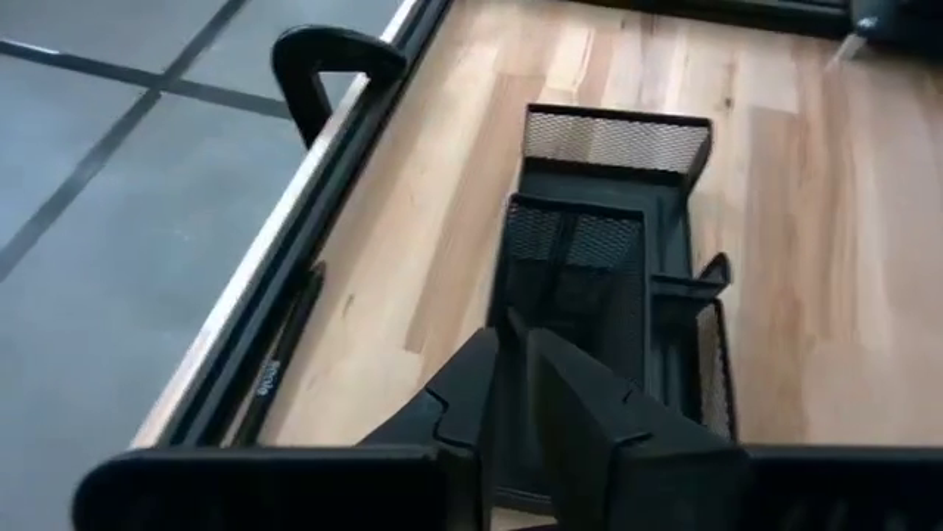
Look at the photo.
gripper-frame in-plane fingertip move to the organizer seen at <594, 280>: 5.0 cm right, then 3.3 cm down
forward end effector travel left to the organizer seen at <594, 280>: 13.0 cm
